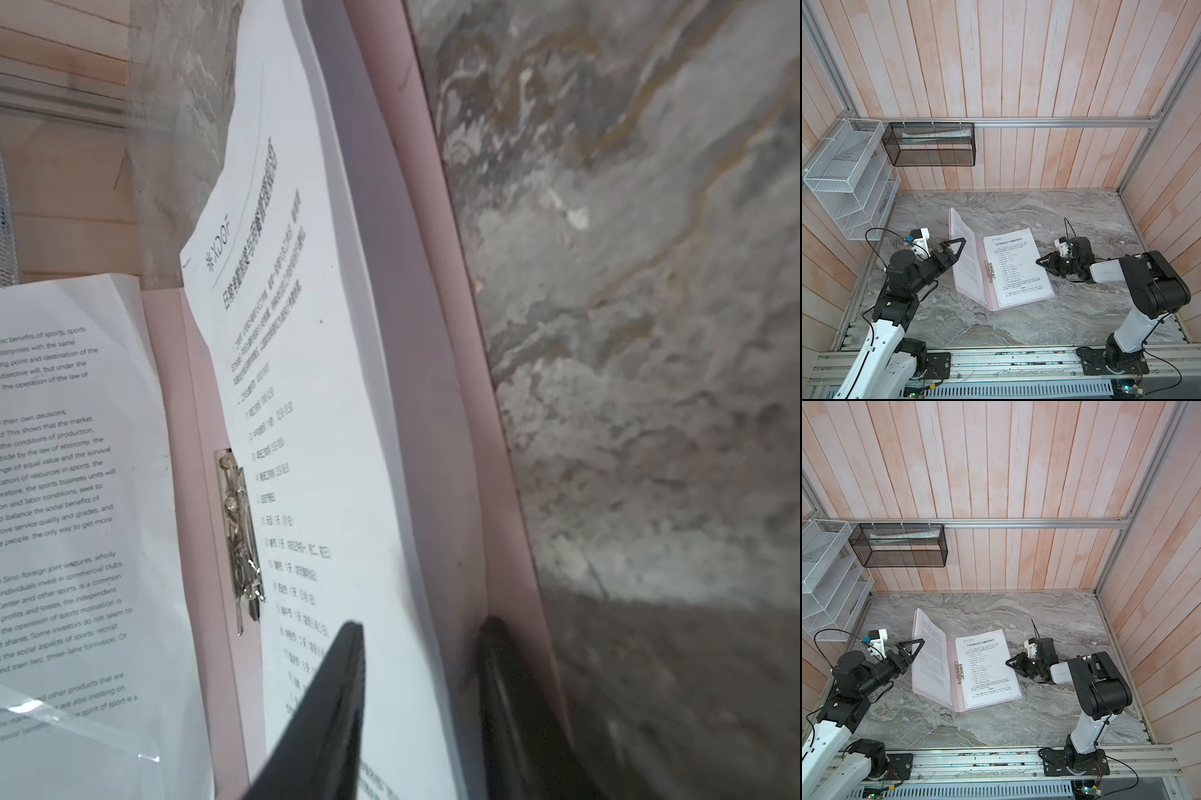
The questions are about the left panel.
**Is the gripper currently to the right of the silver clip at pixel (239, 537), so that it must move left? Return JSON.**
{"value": true}

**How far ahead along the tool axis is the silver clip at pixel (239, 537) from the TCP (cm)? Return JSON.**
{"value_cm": 12.1}

